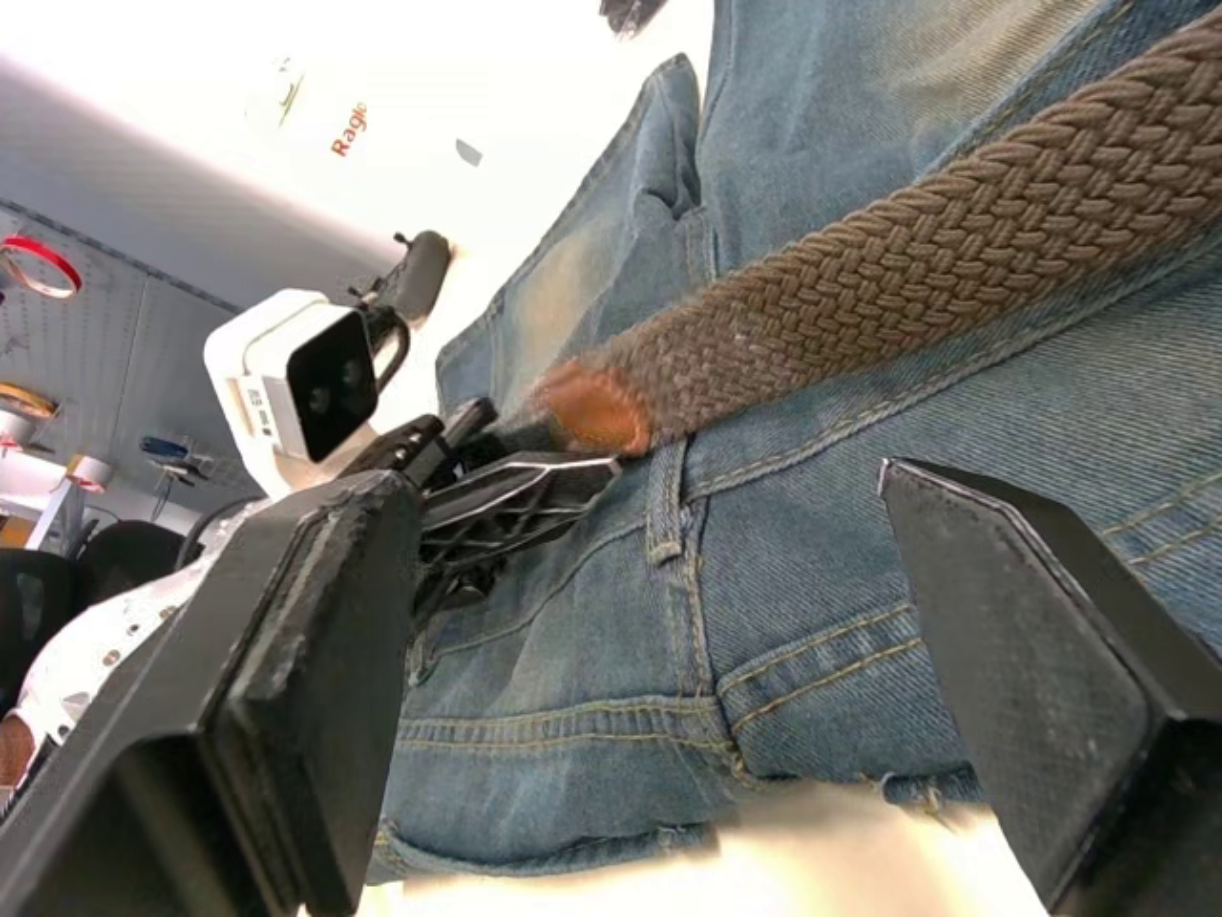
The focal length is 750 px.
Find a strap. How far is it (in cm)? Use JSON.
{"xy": [1104, 180], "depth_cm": 13.0}
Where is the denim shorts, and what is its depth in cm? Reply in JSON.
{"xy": [711, 648], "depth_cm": 17.4}
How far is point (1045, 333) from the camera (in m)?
0.146
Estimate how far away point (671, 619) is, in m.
0.189
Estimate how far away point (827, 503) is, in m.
0.171
